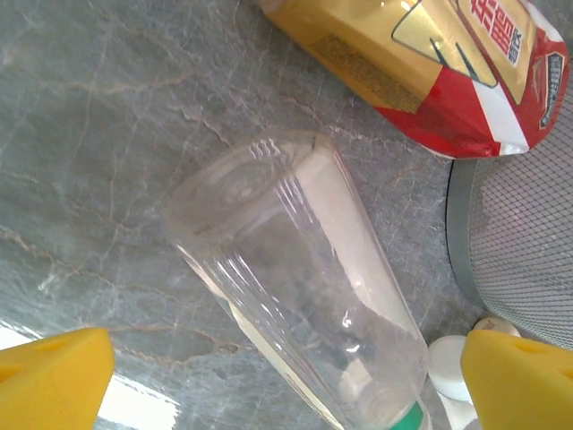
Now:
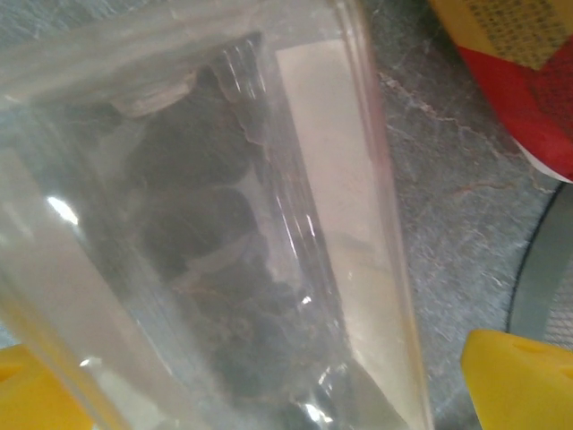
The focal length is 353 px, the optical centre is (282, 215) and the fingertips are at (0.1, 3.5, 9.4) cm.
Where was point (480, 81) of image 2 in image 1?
[387, 118]
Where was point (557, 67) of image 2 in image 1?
[423, 112]
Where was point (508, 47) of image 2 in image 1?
[396, 105]
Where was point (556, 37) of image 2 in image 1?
[417, 101]
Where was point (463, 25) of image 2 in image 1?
[369, 97]
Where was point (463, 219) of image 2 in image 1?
[401, 196]
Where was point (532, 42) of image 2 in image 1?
[407, 103]
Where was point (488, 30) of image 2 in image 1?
[384, 98]
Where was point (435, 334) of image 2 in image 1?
[404, 273]
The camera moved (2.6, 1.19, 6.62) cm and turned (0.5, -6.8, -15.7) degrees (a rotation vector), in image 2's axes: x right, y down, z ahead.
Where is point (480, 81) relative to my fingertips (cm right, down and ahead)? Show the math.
Match in image 1: (387, 118)
Lens distortion: small
Without the rotation = (387, 118) rotated by (-0.5, 6.8, 15.7) degrees = (457, 156)
Disparity in y = 156 - 81 = 75 px
Pixels from centre = 156 - 215 = -59 px
Depth = (focal length * move down - pixels from centre * move ahead) / disparity = (353 * 1.19 - (-59) * 6.62) / 75 = (420.07 - (-390.58)) / 75 = 810.65 / 75 = 10.8 cm
Right of the camera = (x - centre x) * depth / focal length = (480 - 282) * 10.8 / 353 = 6.1 cm
Down from the camera = (y - centre y) * depth / focal length = (81 - 215) * 10.8 / 353 = -4.1 cm
Offset = (right, down, depth) - fingertips = (6.1, -4.1, 10.8) - (0.1, 3.5, 9.4) = (6.0, -7.6, 1.4) cm
Between the fingers? no
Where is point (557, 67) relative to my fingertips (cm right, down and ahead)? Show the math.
Match in image 1: (423, 112)
Lens distortion: small
Without the rotation = (423, 112) rotated by (-0.5, 6.8, 15.7) degrees = (498, 159)
Disparity in y = 159 - 67 = 92 px
Pixels from centre = 159 - 215 = -56 px
Depth = (focal length * move down - pixels from centre * move ahead) / disparity = (353 * 1.19 - (-56) * 6.62) / 92 = (420.07 - (-370.72)) / 92 = 790.79 / 92 = 8.6 cm
Right of the camera = (x - centre x) * depth / focal length = (557 - 282) * 8.6 / 353 = 6.7 cm
Down from the camera = (y - centre y) * depth / focal length = (67 - 215) * 8.6 / 353 = -3.6 cm
Offset = (right, down, depth) - fingertips = (6.7, -3.6, 8.6) - (0.1, 3.5, 9.4) = (6.6, -7.1, -0.8) cm
Between the fingers? no
